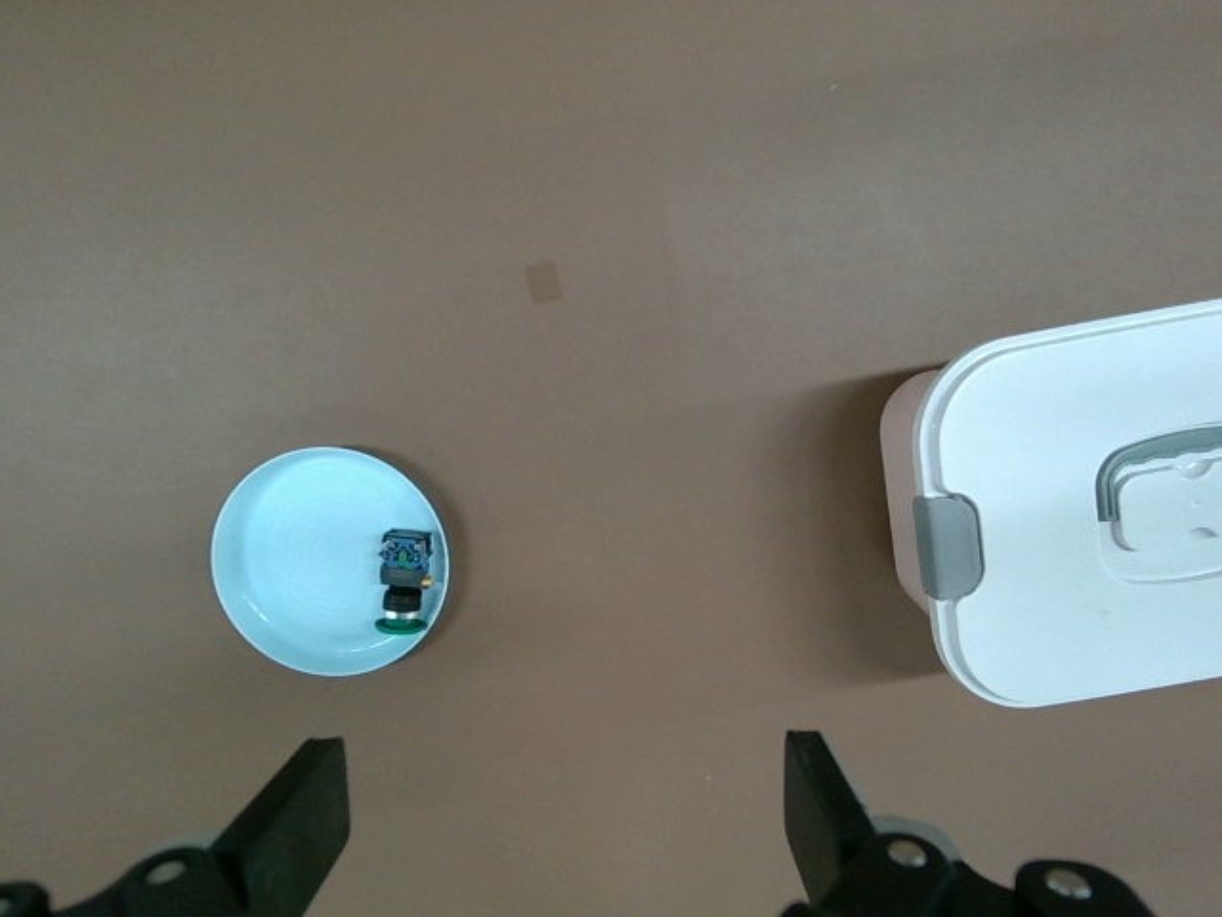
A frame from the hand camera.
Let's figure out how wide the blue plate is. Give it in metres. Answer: The physical width of the blue plate comes out to 0.184 m.
